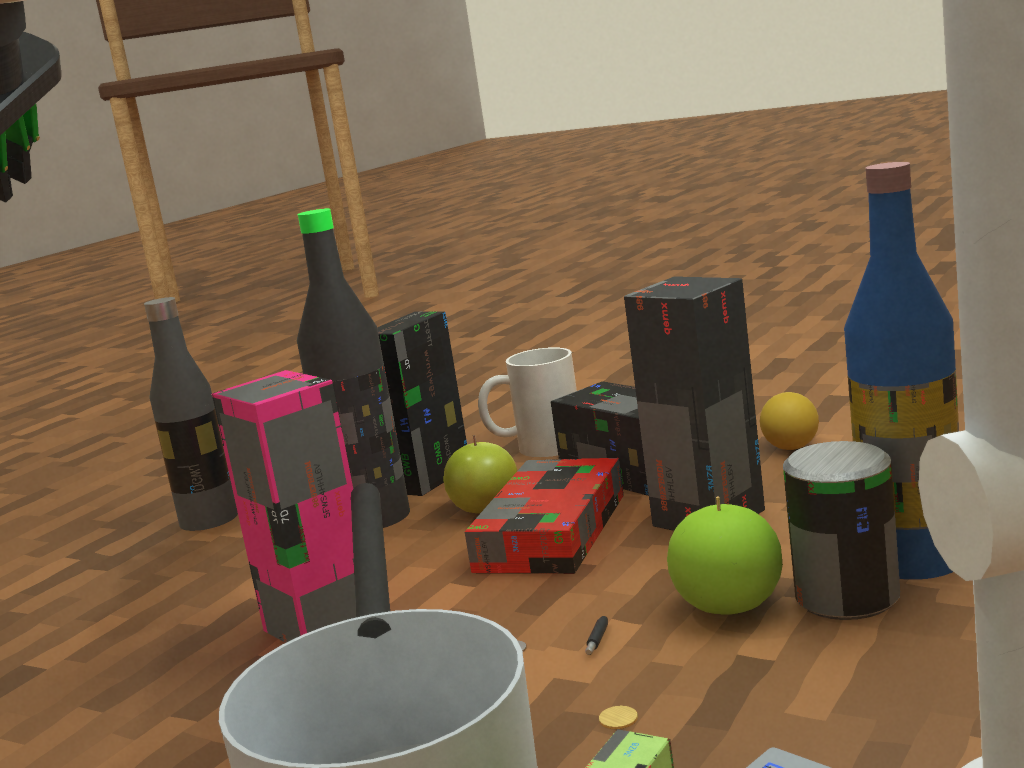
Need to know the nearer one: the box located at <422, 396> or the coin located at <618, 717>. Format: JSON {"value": "coin"}
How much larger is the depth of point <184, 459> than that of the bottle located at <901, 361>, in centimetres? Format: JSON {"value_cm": 35.3}
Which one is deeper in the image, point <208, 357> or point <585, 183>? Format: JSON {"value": "point <585, 183>"}
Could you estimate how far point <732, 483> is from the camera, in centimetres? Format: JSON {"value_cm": 103.9}
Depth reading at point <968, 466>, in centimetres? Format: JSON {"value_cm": 53.4}
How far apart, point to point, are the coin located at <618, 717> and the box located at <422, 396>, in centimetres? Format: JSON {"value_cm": 51.8}
